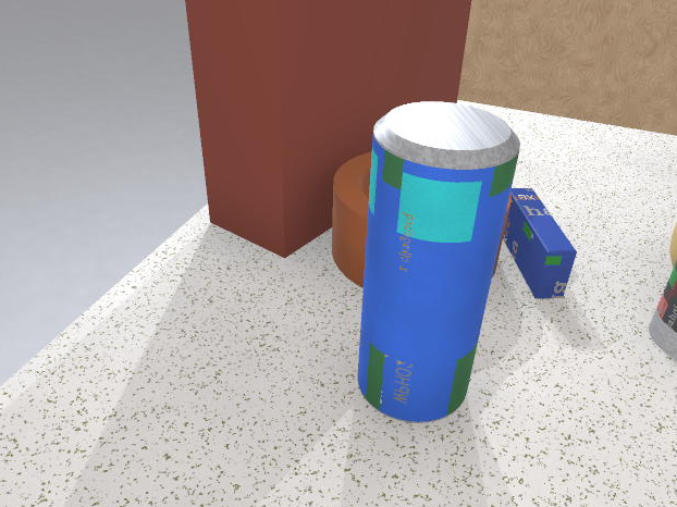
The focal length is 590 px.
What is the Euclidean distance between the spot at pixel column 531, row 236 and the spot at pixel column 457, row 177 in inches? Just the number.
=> 6.8
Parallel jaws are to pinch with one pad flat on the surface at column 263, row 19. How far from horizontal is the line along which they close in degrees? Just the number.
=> 0
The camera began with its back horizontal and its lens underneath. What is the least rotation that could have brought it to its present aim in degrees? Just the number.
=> 56
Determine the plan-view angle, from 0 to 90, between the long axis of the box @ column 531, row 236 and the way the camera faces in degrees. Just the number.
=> 5
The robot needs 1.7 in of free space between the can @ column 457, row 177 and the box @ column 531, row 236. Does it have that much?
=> Yes.
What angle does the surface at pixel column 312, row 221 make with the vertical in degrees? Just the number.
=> 0
